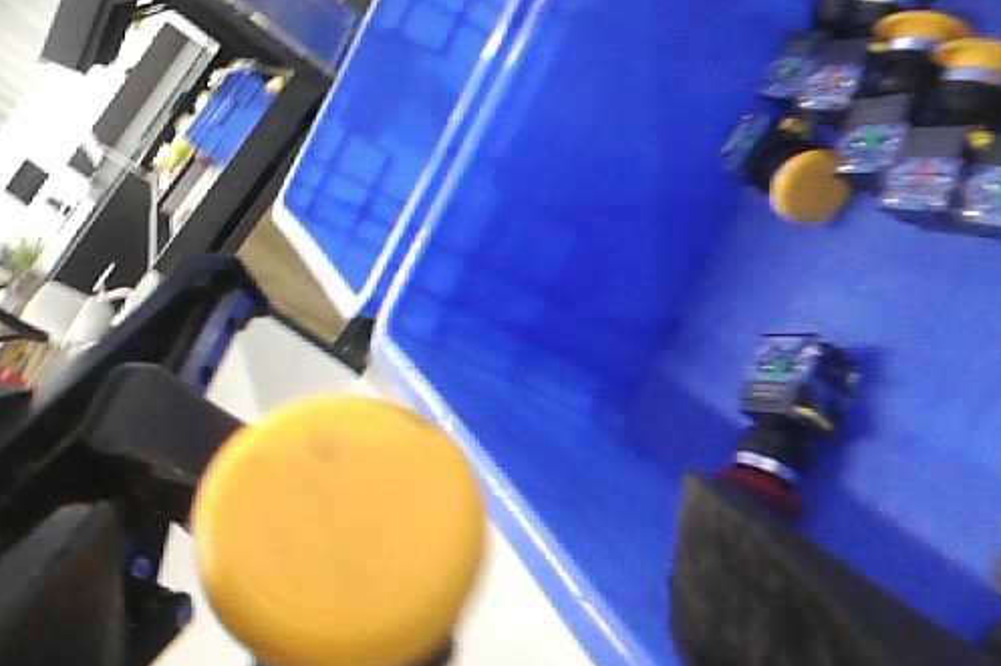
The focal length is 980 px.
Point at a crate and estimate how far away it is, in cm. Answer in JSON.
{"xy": [357, 192], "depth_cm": 100.2}
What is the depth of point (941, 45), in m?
0.453
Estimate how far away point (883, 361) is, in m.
0.440
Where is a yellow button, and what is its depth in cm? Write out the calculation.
Position in the image: (339, 510)
Edge pixels: (198, 492), (471, 583)
Span in the image = sqrt((471 - 198)^2 + (583 - 492)^2) = 288 px
Actual span ≈ 3.6 cm
Distance from the camera = focal length * actual span / span in the image = 980 * 3.6 / 288 = 12.2 cm
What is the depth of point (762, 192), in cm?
54.2
